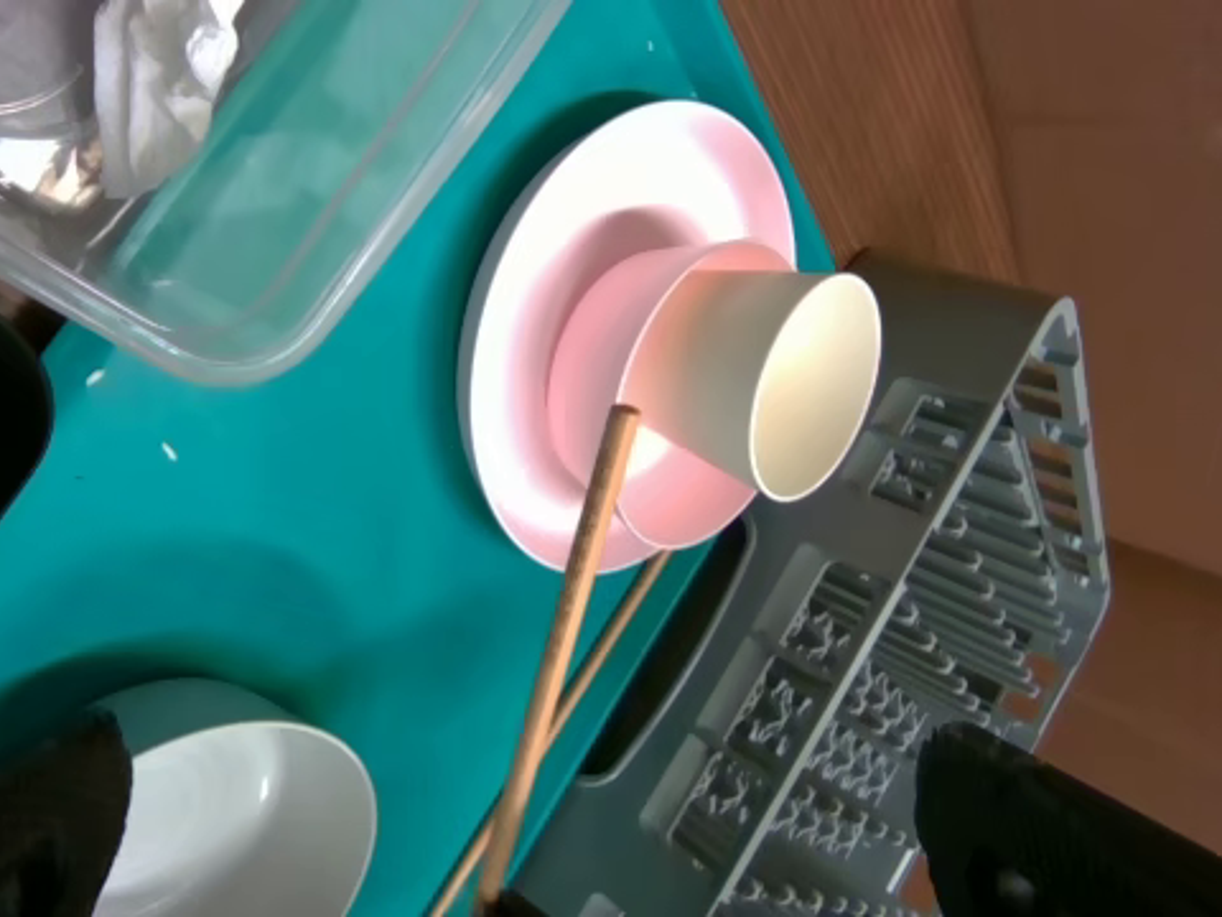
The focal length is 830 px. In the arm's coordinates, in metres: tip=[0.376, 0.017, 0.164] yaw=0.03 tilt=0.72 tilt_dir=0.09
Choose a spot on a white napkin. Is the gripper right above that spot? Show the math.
White napkin: pixel (164, 39)
Going straight down, the gripper lands at: (91, 385)
Gap right in the picture ~ 0.017 m
Gap up in the picture ~ 0.080 m
Picture right, in the arm's axes = (cos(yaw), sin(yaw)) = (cos(0.03), sin(0.03)) = (1.000, 0.030)
Picture up, in the arm's axes = (-sin(yaw), cos(yaw)) = (-0.030, 1.000)
Move = gap right * picture right + gap up * picture up = 0.017 * (1.000, 0.030) + 0.080 * (-0.030, 1.000) = (0.015, 0.081) m
New position = tip + move = (0.376, 0.017) + (0.015, 0.081) = (0.391, 0.098) m
Distance to move = sqrt(0.015**2 + 0.081**2) = 0.082 m
Lined up (within 0.02 m)? 0.082 >= 0.02, so no
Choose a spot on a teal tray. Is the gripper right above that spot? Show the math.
Teal tray: pixel (296, 564)
Going straight down, the gripper lands at: (91, 385)
Gap right in the picture ~ 0.050 m
Gap up in the picture ~ -0.075 m
Picture right, in the arm's axes = (cos(yaw), sin(yaw)) = (cos(0.03), sin(0.03)) = (1.000, 0.030)
Picture up, in the arm's axes = (-sin(yaw), cos(yaw)) = (-0.030, 1.000)
Move = gap right * picture right + gap up * picture up = 0.050 * (1.000, 0.030) + (-0.075) * (-0.030, 1.000) = (0.052, -0.073) m
New position = tip + move = (0.376, 0.017) + (0.052, -0.073) = (0.428, -0.056) m
Distance to move = sqrt(0.052**2 + (-0.073)**2) = 0.090 m
Lined up (within 0.02 m)? 0.090 >= 0.02, so no
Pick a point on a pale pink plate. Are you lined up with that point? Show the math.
Pale pink plate: pixel (663, 182)
Going straight down, the gripper lands at: (91, 385)
Gap right in the picture ~ 0.202 m
Gap up in the picture ~ 0.040 m
Picture right, in the arm's axes = (cos(yaw), sin(yaw)) = (cos(0.03), sin(0.03)) = (1.000, 0.030)
Picture up, in the arm's axes = (-sin(yaw), cos(yaw)) = (-0.030, 1.000)
Move = gap right * picture right + gap up * picture up = 0.202 * (1.000, 0.030) + 0.040 * (-0.030, 1.000) = (0.201, 0.046) m
New position = tip + move = (0.376, 0.017) + (0.201, 0.046) = (0.577, 0.063) m
Distance to move = sqrt(0.201**2 + 0.046**2) = 0.206 m
Lined up (within 0.02 m)? 0.206 >= 0.02, so no
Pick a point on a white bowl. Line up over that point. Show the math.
White bowl: pixel (250, 836)
Going straight down, the gripper lands at: (91, 385)
Gap right in the picture ~ 0.018 m
Gap up in the picture ~ -0.168 m
Picture right, in the arm's axes = (cos(yaw), sin(yaw)) = (cos(0.03), sin(0.03)) = (1.000, 0.030)
Picture up, in the arm's axes = (-sin(yaw), cos(yaw)) = (-0.030, 1.000)
Move = gap right * picture right + gap up * picture up = 0.018 * (1.000, 0.030) + (-0.168) * (-0.030, 1.000) = (0.023, -0.167) m
New position = tip + move = (0.376, 0.017) + (0.023, -0.167) = (0.399, -0.150) m
Distance to move = sqrt(0.023**2 + (-0.167)**2) = 0.169 m
Lined up before the move (within 0.02 m)? 0.169 >= 0.02, so no
